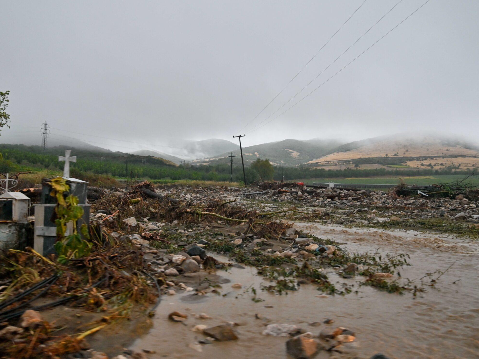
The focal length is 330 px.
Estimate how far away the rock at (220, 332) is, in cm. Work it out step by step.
Edge pixels: (203, 333), (233, 330)
Real span ~ 28.9 cm
Apparent span = sqrt((233 - 203)**2 + (333 - 330)**2) = 30 px
Distance = focal length * real span / apparent span = 330 * 28.9 / 30 = 317.9 cm
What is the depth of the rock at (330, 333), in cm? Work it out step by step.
Edge pixels: (319, 334), (343, 332)
Real span ~ 23.4 cm
Apparent span = sqrt((343 - 319)**2 + (334 - 332)**2) = 24 px
Distance = focal length * real span / apparent span = 330 * 23.4 / 24 = 321.7 cm
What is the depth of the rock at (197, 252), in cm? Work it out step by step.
Edge pixels: (186, 251), (206, 256)
Real span ~ 35.9 cm
Apparent span = sqrt((206 - 186)**2 + (256 - 251)**2) = 21 px
Distance = focal length * real span / apparent span = 330 * 35.9 / 21 = 564.1 cm
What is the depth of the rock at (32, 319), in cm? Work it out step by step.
Edge pixels: (20, 318), (42, 318)
Real span ~ 18.6 cm
Apparent span = 42 - 20 = 22 px
Distance = focal length * real span / apparent span = 330 * 18.6 / 22 = 279.0 cm
